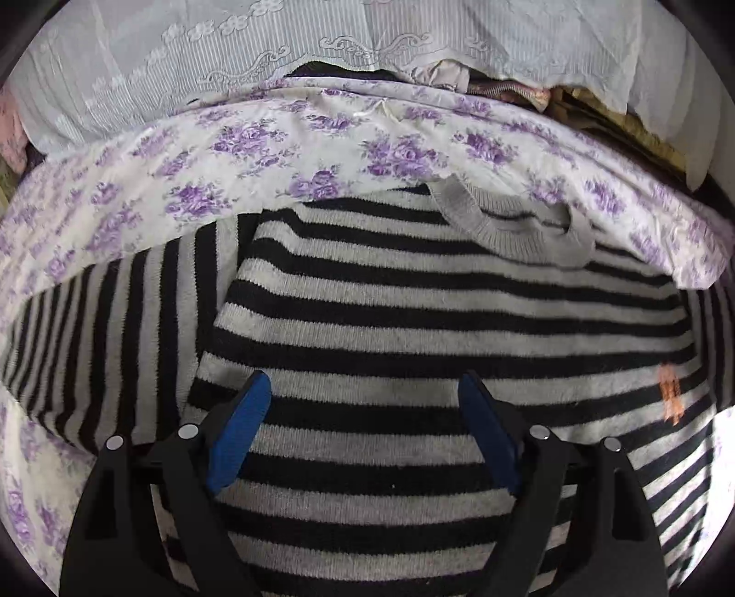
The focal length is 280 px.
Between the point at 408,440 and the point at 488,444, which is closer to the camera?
the point at 488,444

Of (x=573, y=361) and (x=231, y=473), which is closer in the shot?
(x=231, y=473)

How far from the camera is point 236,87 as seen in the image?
0.309 meters

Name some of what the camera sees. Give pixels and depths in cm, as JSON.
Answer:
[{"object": "floral-sheeted bed", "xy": [184, 184], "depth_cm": 19.8}]

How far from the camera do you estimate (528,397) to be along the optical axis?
121mm

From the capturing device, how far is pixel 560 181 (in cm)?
22.2

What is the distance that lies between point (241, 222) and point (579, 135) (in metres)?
0.470

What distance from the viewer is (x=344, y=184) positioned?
0.217 m

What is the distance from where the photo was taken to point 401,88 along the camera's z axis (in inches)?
10.52

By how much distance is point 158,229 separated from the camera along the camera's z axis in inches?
6.77

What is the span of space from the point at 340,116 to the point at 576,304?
0.284 m

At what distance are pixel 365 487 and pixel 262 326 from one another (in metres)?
0.091

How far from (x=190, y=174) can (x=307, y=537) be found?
11.11 inches

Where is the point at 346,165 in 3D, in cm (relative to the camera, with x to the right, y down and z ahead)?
(-1.5, -12.0, 22.9)

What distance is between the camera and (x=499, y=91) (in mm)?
325

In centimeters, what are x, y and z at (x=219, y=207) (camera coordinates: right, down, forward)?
(-11.5, -7.5, 19.5)

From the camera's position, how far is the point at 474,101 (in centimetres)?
25.4

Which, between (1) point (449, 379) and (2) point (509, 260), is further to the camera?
(2) point (509, 260)
